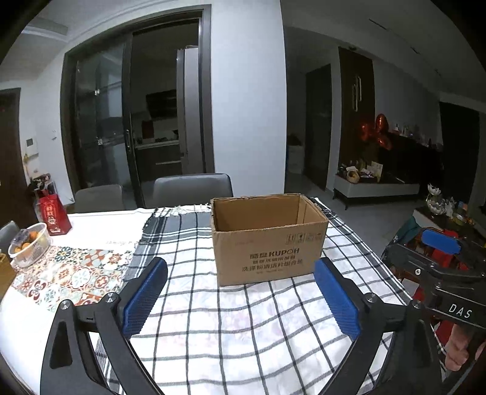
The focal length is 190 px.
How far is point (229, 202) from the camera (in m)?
0.451
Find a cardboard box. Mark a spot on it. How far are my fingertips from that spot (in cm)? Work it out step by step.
Where the fingertips would meet: at (240, 255), depth: about 13.1 cm
Cardboard box: at (272, 236), depth: about 33.5 cm
Forward = object depth - fingertip depth = 33.5 - 13.1 = 20.4 cm
Right of the fingertips: about 5.8 cm
Down from the fingertips: about 2.0 cm
Straight-line distance = sqrt(forward^2 + right^2 + down^2) = sqrt(20.4^2 + 5.8^2 + 2.0^2) = 21.3 cm
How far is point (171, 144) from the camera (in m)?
3.067
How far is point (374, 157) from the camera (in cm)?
222.2
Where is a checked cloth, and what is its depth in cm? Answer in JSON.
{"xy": [270, 338], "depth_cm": 26.9}
